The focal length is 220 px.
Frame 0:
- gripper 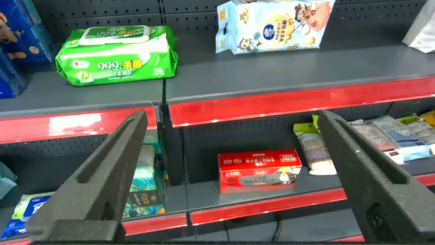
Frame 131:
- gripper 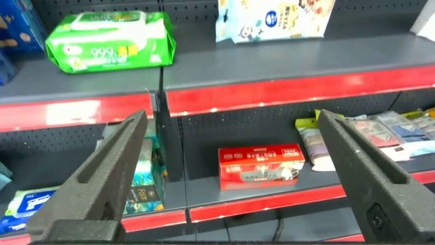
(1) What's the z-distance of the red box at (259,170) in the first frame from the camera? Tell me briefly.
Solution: 63.5 cm or so.
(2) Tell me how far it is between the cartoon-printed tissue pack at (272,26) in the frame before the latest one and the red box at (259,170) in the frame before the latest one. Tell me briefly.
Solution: Best guess: 37.5 cm.
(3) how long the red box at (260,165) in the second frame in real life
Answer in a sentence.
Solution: It comes to about 23.8 cm.
